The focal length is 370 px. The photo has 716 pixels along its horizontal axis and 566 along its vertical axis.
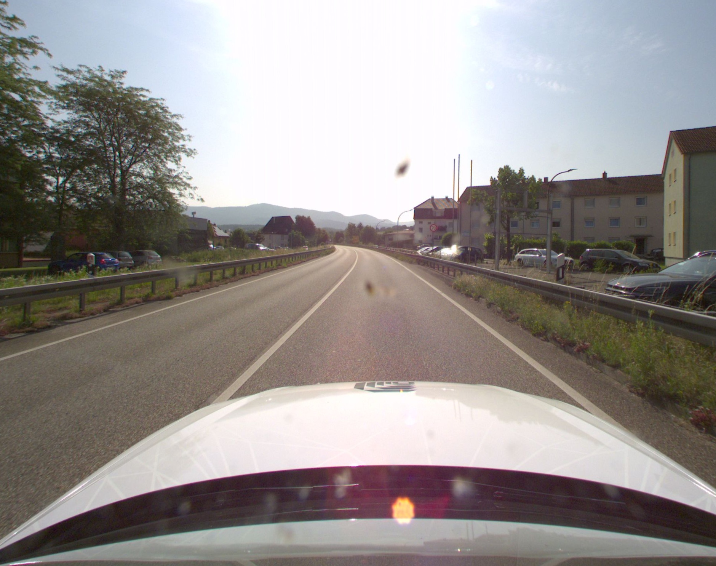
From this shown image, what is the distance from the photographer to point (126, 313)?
9.05 metres

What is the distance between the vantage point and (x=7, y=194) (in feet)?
74.1

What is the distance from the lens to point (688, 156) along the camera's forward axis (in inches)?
984

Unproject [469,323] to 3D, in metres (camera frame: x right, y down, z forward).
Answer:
(2.12, 0.74, 6.98)

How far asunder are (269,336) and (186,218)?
35606mm

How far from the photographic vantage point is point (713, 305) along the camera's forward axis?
4.05m

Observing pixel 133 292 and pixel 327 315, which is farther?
pixel 133 292

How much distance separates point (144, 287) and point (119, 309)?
14.9 feet

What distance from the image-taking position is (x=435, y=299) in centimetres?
985

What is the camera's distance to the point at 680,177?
1070 inches

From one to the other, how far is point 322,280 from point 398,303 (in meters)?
7.29

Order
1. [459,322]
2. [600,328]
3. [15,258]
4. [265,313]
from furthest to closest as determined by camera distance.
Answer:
[15,258]
[265,313]
[459,322]
[600,328]

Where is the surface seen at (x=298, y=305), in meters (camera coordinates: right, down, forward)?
(-1.46, 0.52, 9.48)

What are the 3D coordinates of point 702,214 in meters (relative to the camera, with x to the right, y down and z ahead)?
(25.04, -4.87, 24.97)

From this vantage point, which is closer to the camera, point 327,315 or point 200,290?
point 327,315

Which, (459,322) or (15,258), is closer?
(459,322)

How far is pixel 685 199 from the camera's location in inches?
1000

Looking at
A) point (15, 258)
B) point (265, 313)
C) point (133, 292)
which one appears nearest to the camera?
point (265, 313)

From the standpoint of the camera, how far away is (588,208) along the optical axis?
154 feet

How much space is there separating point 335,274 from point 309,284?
404 cm

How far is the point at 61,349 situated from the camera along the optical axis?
6109 millimetres

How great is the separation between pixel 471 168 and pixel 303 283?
18964 mm

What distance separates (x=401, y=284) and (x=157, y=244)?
37297mm
